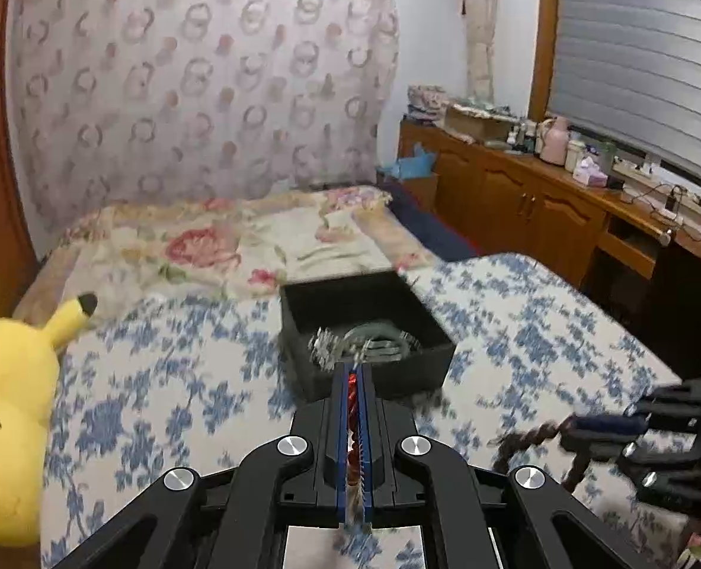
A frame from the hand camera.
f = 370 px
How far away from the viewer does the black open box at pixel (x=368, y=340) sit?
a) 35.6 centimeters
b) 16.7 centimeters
a) 35.6 centimeters

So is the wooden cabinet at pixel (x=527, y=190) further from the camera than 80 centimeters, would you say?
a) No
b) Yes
b) Yes

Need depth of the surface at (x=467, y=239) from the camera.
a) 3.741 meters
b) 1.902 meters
b) 1.902 meters

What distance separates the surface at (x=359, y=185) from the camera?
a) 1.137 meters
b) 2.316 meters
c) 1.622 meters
b) 2.316 meters

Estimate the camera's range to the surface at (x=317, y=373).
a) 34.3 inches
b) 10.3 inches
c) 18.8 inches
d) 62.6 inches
b) 10.3 inches

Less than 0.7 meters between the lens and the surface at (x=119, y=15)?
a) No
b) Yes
a) No

